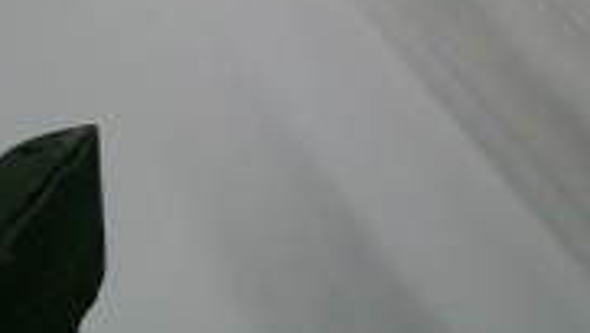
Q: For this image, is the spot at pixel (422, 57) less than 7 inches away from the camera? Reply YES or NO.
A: NO
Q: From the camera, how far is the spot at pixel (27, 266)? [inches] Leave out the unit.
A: 3.0
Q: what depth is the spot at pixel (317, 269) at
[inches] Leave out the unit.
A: 7.5
